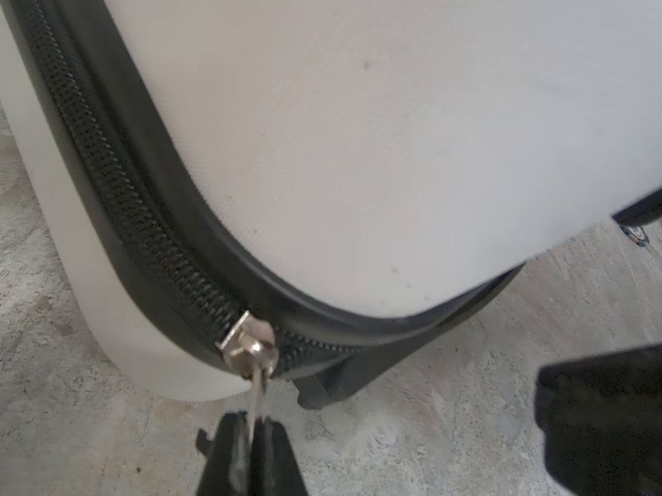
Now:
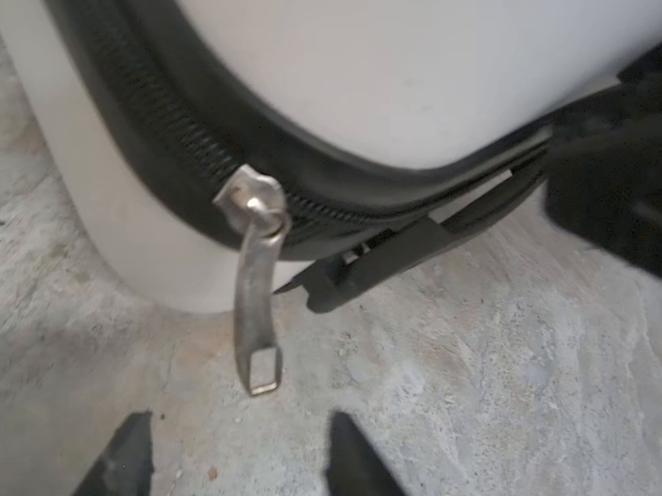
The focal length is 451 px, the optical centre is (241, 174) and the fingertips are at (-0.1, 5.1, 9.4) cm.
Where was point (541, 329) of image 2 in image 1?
[514, 377]
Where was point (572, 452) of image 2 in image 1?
out of view
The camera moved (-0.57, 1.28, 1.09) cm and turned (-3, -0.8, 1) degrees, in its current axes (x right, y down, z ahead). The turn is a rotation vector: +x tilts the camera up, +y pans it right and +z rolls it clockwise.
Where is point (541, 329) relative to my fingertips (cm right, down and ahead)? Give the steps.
In image 1: (514, 377)
Lens distortion: small
Without the rotation = (514, 377) rotated by (3, 0.8, -1) degrees = (520, 346)
Disparity in x = 520 - 541 = -21 px
Pixels from centre = 520 - 241 = 279 px
Depth = (focal length × move right - pixels from centre × move ahead) / disparity = (451 × (-0.57) - 279 × 1.09) / (-21) = (-257.07 - 304.11) / (-21) = -561.18 / (-21) = 26.7 cm
Right of the camera ≈ 17.8 cm
Down from the camera ≈ 8.6 cm
From the fingertips = (right, down, depth) - fingertips = (17.8, 8.6, 26.7) - (-0.1, 5.1, 9.4) = (17.9, 3.5, 17.3) cm
Between the fingers? no
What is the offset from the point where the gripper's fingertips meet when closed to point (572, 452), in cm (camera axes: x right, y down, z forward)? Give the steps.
In image 1: out of view, so can't triangulate
Depth by eye ≈ 23.2 cm
Right of the camera ≈ 17.2 cm
Down from the camera ≈ 13.4 cm
From the fingertips = (right, down, depth) - fingertips = (17.2, 13.4, 23.2) - (-0.1, 5.1, 9.4) = (17.3, 8.3, 13.8) cm
Between the fingers? no
